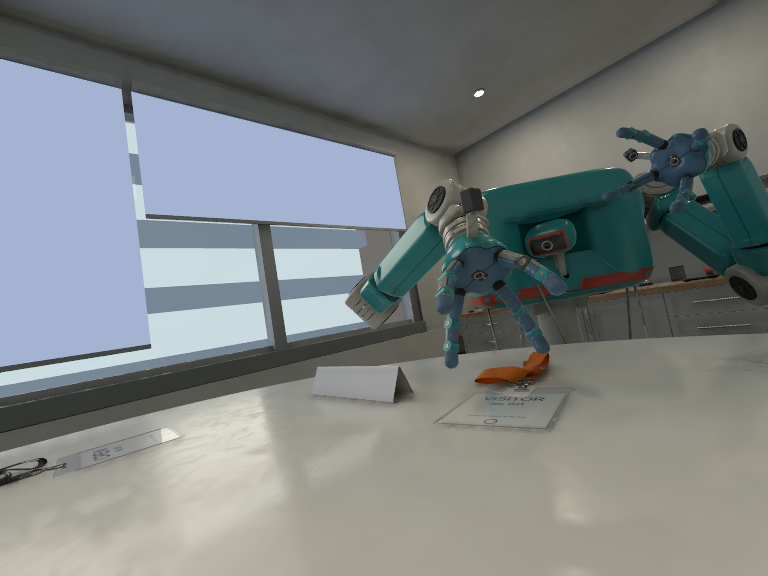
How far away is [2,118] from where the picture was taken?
4.789ft

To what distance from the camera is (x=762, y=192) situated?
621 mm

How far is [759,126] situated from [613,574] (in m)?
3.142

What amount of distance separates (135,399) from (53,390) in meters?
0.301

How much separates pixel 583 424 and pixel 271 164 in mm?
2356

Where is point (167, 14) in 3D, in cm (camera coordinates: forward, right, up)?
(164.8, -103.3, 130.5)

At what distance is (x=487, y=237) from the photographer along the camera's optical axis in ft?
1.360

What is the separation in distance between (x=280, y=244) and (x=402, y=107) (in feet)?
12.847

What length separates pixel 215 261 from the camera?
5.556 metres

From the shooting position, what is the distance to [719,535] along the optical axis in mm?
142

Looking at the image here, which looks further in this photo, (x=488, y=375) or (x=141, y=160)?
(x=141, y=160)

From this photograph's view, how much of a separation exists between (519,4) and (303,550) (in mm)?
2591

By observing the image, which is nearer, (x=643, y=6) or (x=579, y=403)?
(x=579, y=403)

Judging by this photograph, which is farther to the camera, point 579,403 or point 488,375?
point 488,375

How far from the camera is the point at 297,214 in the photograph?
7.603 ft

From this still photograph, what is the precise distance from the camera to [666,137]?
7.947 ft

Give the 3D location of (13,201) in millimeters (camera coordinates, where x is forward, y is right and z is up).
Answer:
(1438, -1542, 360)

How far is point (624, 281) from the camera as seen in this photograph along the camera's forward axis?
0.814 meters

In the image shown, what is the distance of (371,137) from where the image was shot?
2935 millimetres

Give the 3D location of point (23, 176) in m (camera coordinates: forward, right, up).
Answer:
(1.471, -1.535, 0.475)

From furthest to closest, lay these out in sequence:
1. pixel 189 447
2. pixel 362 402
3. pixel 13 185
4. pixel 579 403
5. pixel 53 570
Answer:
pixel 13 185, pixel 362 402, pixel 189 447, pixel 579 403, pixel 53 570

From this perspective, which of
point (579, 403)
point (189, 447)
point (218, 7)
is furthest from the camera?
point (218, 7)

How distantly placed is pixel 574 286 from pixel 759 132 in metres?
2.421
